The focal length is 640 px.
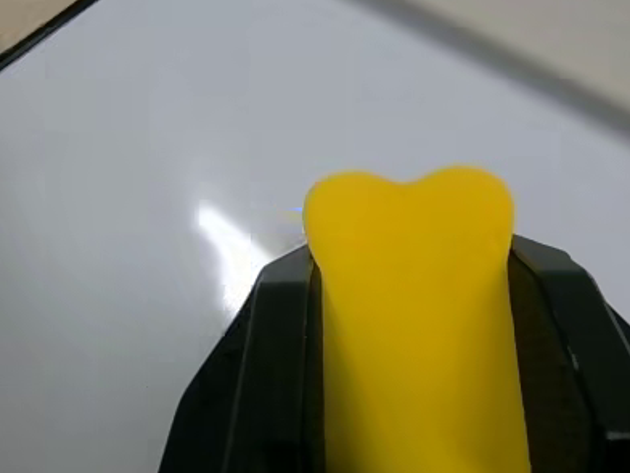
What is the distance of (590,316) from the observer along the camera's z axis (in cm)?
7.2

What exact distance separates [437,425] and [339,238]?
0.096 ft

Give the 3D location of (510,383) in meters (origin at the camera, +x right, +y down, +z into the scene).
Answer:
(0.026, 0.019, 0.084)

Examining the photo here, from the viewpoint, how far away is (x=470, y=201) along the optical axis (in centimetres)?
9.4

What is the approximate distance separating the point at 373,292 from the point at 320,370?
15 millimetres

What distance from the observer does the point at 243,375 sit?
68 mm

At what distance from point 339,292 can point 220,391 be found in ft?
0.09

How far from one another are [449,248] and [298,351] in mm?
32

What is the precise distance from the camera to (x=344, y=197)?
0.10m

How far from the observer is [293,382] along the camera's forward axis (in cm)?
6.6

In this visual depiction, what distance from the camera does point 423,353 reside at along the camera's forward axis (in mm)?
86

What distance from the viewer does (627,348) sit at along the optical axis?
67 millimetres

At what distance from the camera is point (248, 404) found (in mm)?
65

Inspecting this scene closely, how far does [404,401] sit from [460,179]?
3.5 centimetres

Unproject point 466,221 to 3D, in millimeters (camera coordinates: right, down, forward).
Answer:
(23, -2, 93)

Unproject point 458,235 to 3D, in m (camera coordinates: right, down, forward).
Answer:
(0.021, 0.000, 0.092)

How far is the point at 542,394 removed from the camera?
74 millimetres

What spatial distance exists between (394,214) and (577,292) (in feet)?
0.10
